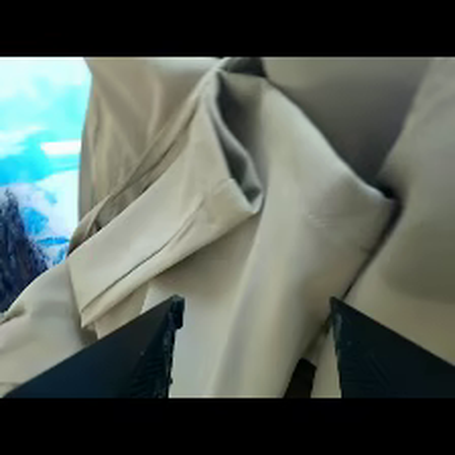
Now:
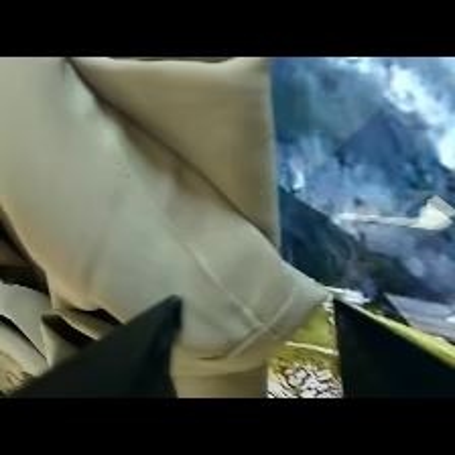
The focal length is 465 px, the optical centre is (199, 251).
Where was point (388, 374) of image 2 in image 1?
on the gripper
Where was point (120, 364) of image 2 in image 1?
on the gripper
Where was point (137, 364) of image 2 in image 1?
on the gripper
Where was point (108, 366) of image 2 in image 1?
on the gripper
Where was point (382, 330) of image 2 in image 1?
on the gripper
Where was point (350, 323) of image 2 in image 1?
on the gripper
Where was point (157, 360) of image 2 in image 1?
on the gripper
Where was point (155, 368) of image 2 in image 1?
on the gripper
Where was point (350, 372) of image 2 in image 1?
on the gripper
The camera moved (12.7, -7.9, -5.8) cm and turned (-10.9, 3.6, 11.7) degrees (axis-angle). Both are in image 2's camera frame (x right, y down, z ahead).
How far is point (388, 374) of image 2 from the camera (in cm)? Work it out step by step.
Same point in image 1: it moves with the camera, so can't triangulate
Depth by eye ≈ 11.3 cm
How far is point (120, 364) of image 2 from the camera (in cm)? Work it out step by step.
Same point in image 1: it moves with the camera, so can't triangulate
Depth by eye ≈ 11.4 cm
